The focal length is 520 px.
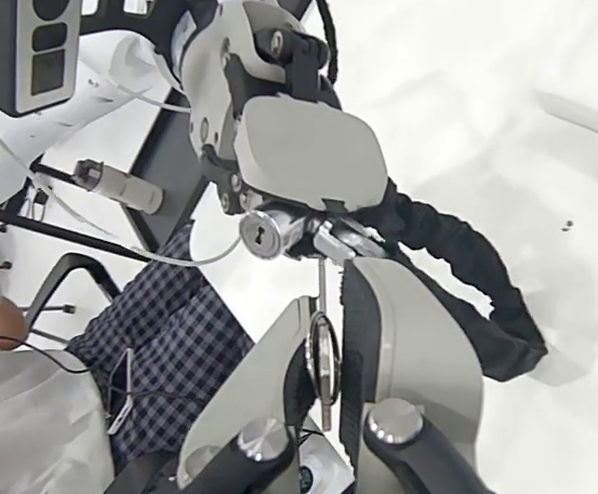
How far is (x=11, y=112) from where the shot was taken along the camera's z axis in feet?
0.701

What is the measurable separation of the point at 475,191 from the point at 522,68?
11.9 centimetres

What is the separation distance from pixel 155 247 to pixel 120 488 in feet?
1.838

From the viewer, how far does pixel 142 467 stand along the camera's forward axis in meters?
0.727

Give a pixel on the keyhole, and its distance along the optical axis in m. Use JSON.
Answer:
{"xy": [262, 235], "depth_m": 0.186}

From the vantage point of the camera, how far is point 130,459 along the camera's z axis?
2.578ft

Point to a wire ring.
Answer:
(320, 349)

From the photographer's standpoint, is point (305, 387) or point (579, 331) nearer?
point (305, 387)

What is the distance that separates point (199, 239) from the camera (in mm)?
751

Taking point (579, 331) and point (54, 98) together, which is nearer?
point (54, 98)

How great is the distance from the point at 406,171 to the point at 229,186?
12.27 inches

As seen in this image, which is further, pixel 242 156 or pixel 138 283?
pixel 138 283

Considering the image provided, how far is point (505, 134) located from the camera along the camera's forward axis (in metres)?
0.455

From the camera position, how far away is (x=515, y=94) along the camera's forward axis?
0.458 metres

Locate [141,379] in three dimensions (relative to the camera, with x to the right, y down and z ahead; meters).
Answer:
(-0.256, 0.213, 0.831)

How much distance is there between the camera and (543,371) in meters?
0.375

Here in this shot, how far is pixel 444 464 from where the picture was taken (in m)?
0.074

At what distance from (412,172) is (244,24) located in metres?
0.318

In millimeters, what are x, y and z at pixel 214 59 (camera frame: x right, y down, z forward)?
(-39, -85, 249)
